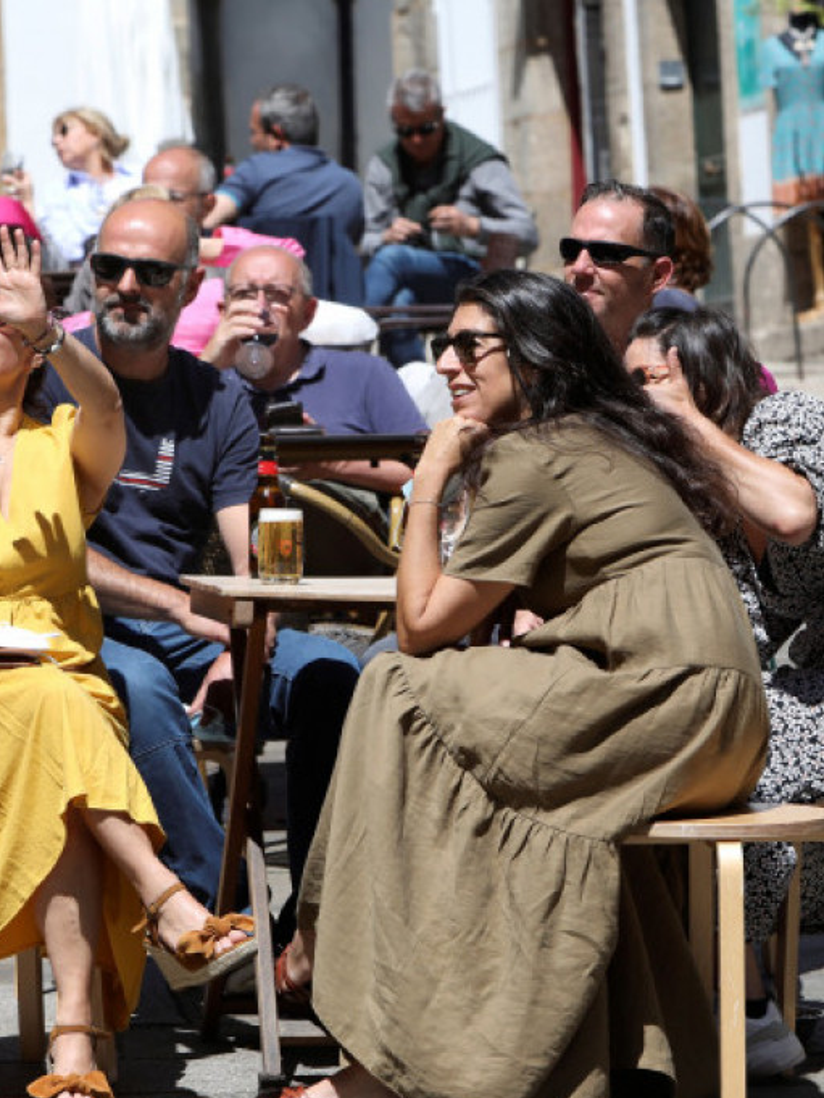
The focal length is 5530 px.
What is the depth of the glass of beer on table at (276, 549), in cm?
991.4
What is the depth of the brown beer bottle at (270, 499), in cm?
1135.9
